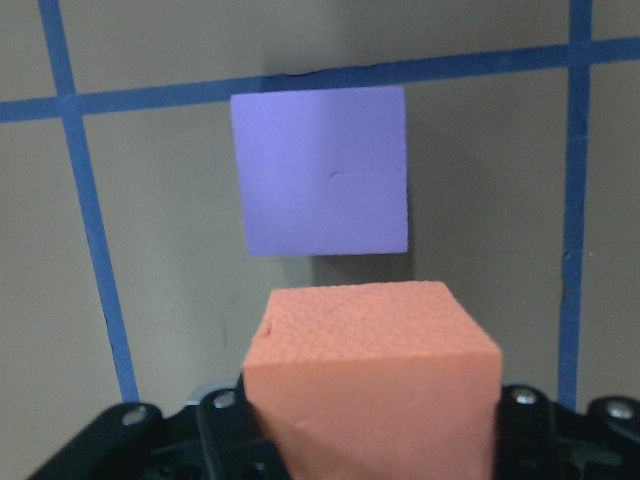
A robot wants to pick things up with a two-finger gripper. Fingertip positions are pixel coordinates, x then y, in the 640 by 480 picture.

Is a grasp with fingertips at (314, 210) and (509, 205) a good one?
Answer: No

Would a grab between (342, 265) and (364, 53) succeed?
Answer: Yes

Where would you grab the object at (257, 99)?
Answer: [[229, 171], [425, 162]]

